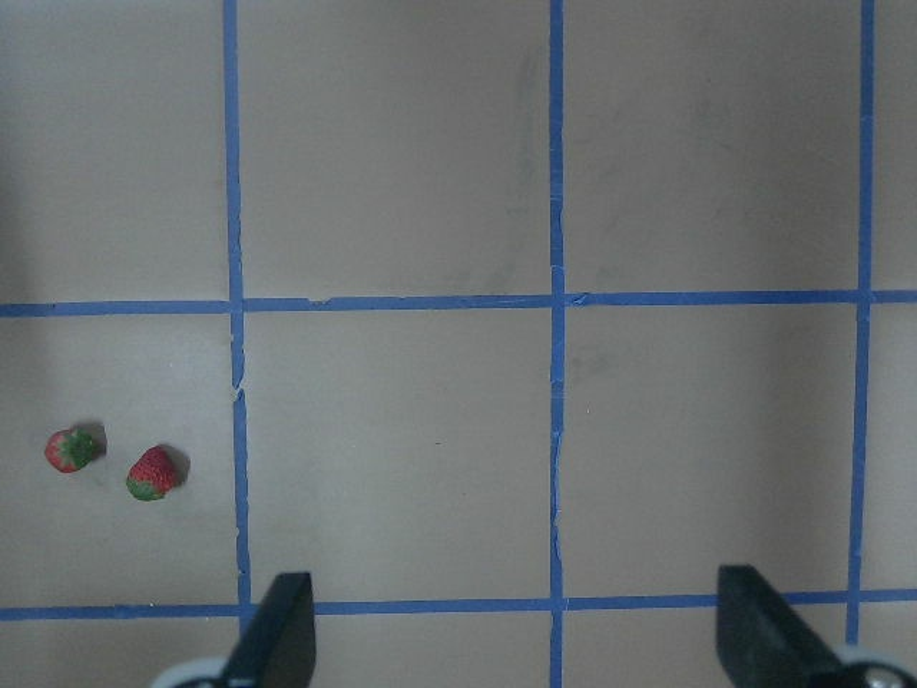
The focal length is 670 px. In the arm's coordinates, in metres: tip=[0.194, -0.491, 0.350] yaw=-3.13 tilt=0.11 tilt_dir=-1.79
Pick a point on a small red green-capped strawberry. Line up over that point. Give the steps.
Small red green-capped strawberry: pixel (154, 476)
Where the gripper would land: (470, 421)
Offset right in the picture ≈ -0.232 m
Offset up in the picture ≈ -0.032 m
Picture right, in the arm's axes = (cos(yaw), sin(yaw)) = (cos(-3.13), sin(-3.13)) = (-1.000, -0.012)
Picture up, in the arm's axes = (-sin(yaw), cos(yaw)) = (0.012, -1.000)
Move = offset right × picture right + offset up × picture up = -0.232 × (-1.000, -0.012) + (-0.032) × (0.012, -1.000) = (0.232, 0.035) m
New position = tip + move = (0.194, -0.491) + (0.232, 0.035) = (0.426, -0.456) m
Distance to move = √(0.232² + 0.035²) = 0.235 m
Lined up to begin with (within 0.02 m)? 0.235 ≥ 0.02, so no
